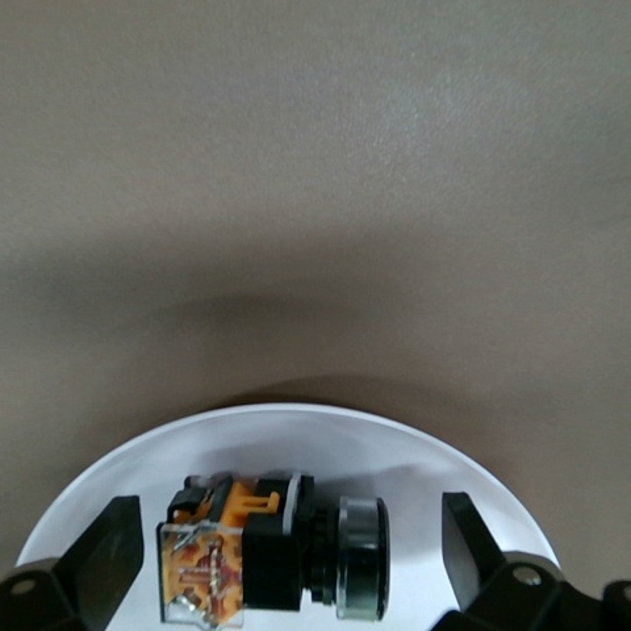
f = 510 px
Lining the jaws up with the dark round cap requires a translation of 0.8 inches right and 0.3 inches down.
The Euclidean distance from the gripper fingertips to the orange switch is 0.8 inches.
